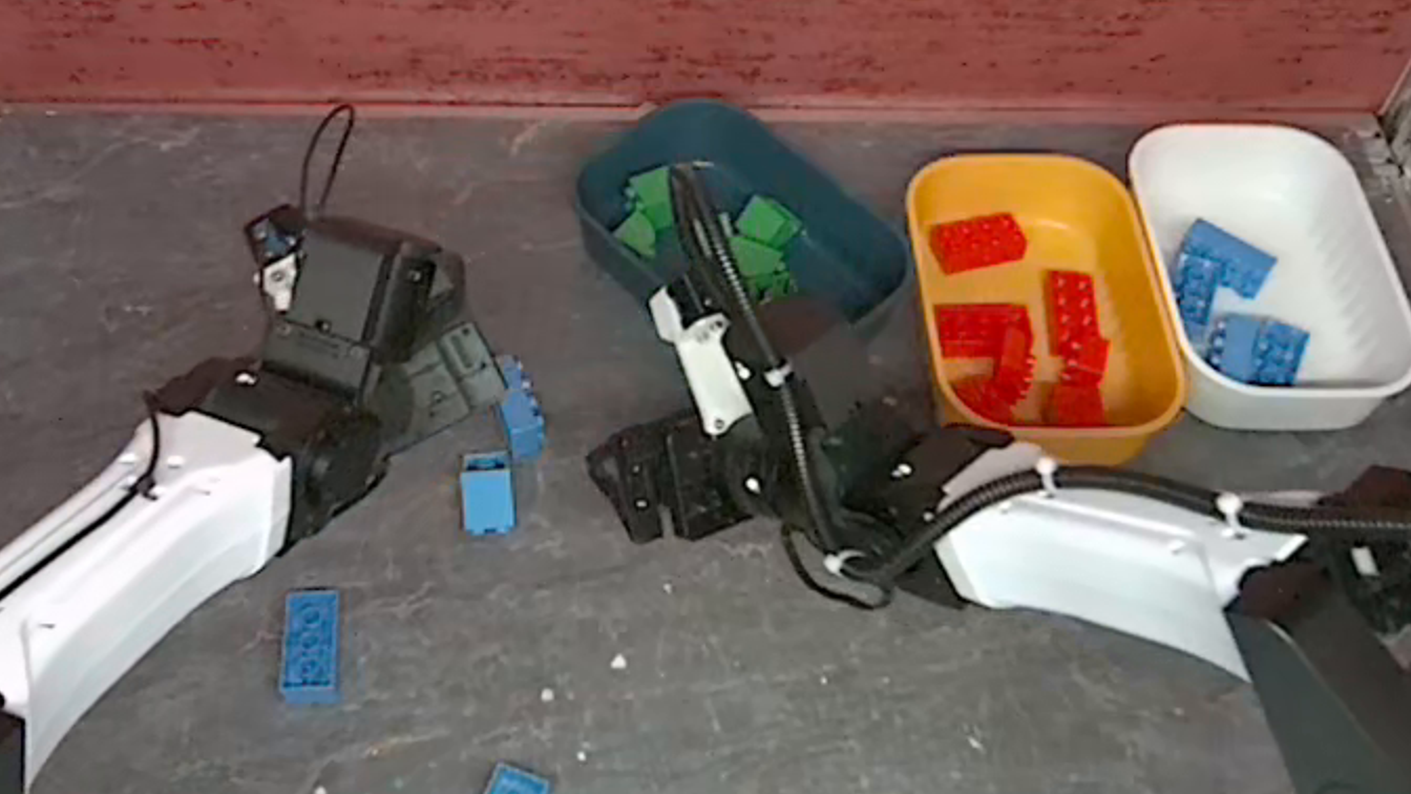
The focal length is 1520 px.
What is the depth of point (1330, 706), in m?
0.503
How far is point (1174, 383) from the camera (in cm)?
100.8
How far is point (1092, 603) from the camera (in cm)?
62.6
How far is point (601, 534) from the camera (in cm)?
100.2
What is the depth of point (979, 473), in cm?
68.7
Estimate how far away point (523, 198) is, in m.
1.203
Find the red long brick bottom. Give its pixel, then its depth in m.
(985, 242), 1.127 m
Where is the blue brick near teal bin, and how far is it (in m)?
(313, 622), 0.940 m
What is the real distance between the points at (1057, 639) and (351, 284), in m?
0.522
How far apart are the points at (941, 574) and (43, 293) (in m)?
0.733
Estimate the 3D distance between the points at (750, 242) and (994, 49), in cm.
27.4
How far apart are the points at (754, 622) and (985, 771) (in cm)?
16.3
